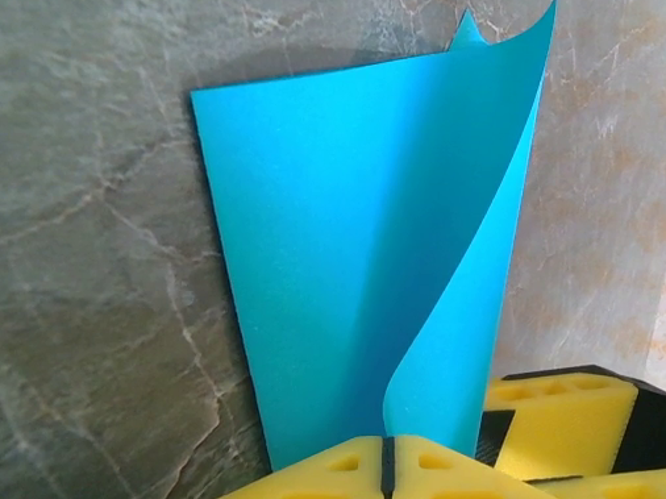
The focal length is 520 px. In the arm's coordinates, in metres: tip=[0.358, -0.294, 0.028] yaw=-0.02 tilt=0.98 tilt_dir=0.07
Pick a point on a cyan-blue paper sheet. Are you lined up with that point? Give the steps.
Cyan-blue paper sheet: at (367, 183)
Spot straight below the gripper: (324, 433)
Error right in the image ≈ 0.010 m
Error up in the image ≈ 0.048 m
Image right, in the arm's axes = (cos(yaw), sin(yaw)) = (cos(-0.02), sin(-0.02)) = (1.000, -0.020)
Image up, in the arm's axes = (-sin(yaw), cos(yaw)) = (0.020, 1.000)
Move = error right × image right + error up × image up = 0.010 × (1.000, -0.020) + 0.048 × (0.020, 1.000) = (0.011, 0.048) m
Goal = tip + move = (0.358, -0.294) + (0.011, 0.048) = (0.369, -0.246) m
Length of the move = √(0.011² + 0.048²) = 0.049 m
Lined up (within 0.02 m)? 0.049 ≥ 0.02, so no
